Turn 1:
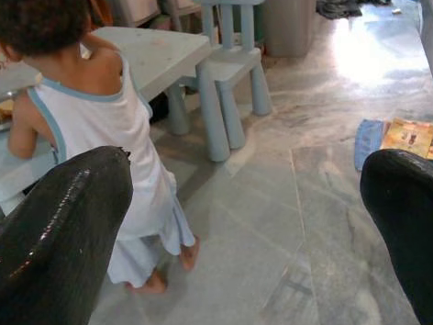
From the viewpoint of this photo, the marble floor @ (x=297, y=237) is 105.3 centimeters away.
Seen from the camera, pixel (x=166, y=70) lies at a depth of 94.4 centimeters.
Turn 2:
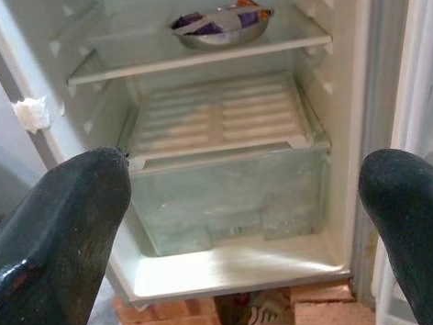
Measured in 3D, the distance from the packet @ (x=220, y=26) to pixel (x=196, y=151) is 19.6 centimeters.
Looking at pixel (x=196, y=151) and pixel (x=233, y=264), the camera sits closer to pixel (x=196, y=151).
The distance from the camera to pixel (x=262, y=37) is 53.9 centimeters.
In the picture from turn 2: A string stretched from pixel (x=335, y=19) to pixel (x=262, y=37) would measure 11.6 centimeters.
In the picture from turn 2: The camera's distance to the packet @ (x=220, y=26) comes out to 52.3 centimeters.
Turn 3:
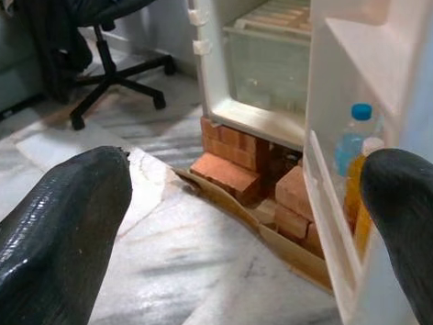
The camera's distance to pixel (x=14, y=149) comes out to 142.0 centimeters.
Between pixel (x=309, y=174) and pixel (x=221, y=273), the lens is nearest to pixel (x=309, y=174).
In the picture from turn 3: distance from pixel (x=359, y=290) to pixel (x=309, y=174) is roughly 28.4 centimeters
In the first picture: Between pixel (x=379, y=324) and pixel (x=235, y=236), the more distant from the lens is pixel (x=235, y=236).
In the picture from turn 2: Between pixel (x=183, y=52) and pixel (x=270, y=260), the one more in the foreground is pixel (x=183, y=52).
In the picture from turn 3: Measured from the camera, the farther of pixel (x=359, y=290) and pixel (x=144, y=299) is pixel (x=144, y=299).
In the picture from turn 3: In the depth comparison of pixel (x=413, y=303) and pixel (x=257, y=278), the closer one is pixel (x=413, y=303).
